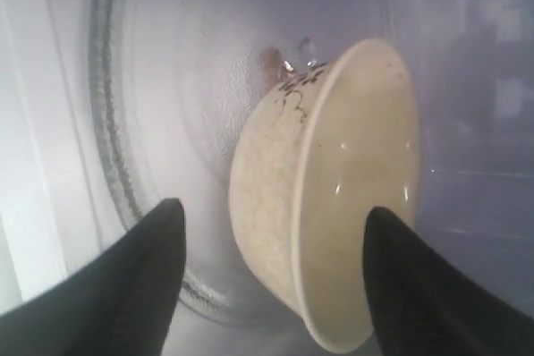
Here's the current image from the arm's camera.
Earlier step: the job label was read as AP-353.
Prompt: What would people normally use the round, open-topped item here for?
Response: Holding food

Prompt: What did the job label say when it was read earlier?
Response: AP-353

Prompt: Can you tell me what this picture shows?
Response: A cream bowl with dark markings near its rim appears between two dark gripper fingers, with a clear round glass-like surface behind it.

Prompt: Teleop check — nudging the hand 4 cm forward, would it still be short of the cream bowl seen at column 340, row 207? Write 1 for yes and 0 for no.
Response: 1

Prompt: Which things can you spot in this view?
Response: A cream bowl with dark markings, a clear round glass-like surface, and two dark gripper fingers.

